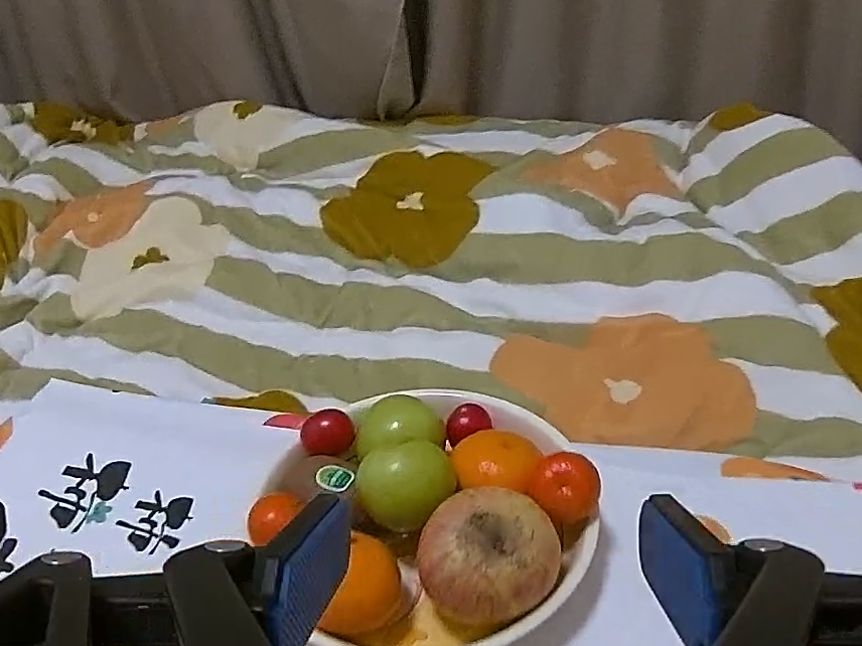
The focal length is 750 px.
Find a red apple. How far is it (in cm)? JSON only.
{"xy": [489, 550], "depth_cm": 35.0}
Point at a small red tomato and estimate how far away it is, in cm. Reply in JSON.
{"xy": [327, 433], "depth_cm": 44.3}
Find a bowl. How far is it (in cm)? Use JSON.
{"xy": [417, 642], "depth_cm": 37.2}
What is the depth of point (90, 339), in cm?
92.8
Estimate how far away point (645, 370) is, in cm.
80.6
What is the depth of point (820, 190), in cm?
101.3
